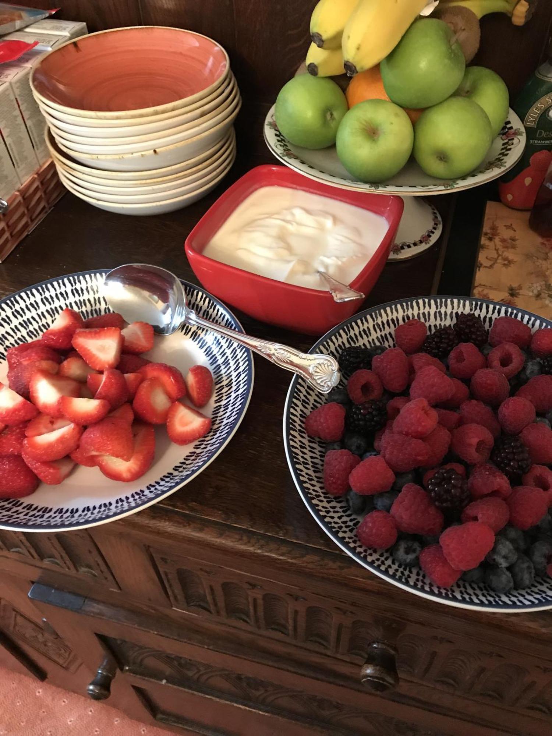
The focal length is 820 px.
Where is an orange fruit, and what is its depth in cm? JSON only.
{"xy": [371, 90], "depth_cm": 74.9}
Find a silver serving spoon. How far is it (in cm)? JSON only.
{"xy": [173, 312], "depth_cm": 72.5}
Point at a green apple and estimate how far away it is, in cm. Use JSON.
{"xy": [424, 64], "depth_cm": 69.1}
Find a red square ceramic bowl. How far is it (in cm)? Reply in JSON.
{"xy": [279, 292], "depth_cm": 69.2}
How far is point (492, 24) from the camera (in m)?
0.820
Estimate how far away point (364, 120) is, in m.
0.719
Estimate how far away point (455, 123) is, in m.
0.705
